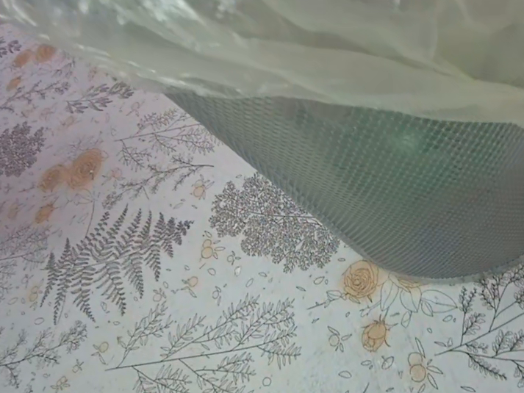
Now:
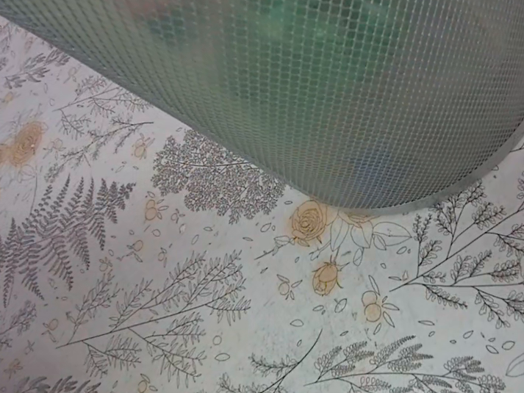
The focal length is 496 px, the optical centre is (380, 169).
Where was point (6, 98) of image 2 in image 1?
[66, 122]
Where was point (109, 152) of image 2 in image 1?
[169, 188]
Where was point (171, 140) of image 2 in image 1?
[230, 185]
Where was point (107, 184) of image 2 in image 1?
[165, 219]
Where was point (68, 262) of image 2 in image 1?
[122, 288]
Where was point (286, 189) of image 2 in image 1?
[340, 246]
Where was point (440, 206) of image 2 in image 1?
[485, 282]
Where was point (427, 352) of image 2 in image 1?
out of view
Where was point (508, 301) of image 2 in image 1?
out of view
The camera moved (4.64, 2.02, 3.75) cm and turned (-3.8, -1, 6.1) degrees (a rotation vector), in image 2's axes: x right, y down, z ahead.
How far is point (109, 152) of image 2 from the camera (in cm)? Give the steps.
In image 1: (169, 188)
Lens distortion: small
Without the rotation = (169, 188) rotated by (3.8, 1, -6.1) degrees = (181, 177)
Shift in x = 181 - 109 = 72 px
Pixels from centre = 181 - 380 = -199 px
Depth = (focal length * move right - pixels from centre * move ahead) / shift = (496 * 4.64 - (-199) * 3.75) / 72 = (2301.44 - (-746.25)) / 72 = 3047.69 / 72 = 42.3 cm
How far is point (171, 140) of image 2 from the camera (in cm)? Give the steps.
In image 1: (230, 185)
Lens distortion: small
Without the rotation = (230, 185) rotated by (3.8, 1, -6.1) degrees = (240, 167)
Shift in x = 240 - 171 = 69 px
Pixels from centre = 240 - 380 = -140 px
Depth = (focal length * move right - pixels from centre * move ahead) / shift = (496 * 4.64 - (-140) * 3.75) / 69 = (2301.44 - (-525)) / 69 = 2826.44 / 69 = 41.0 cm
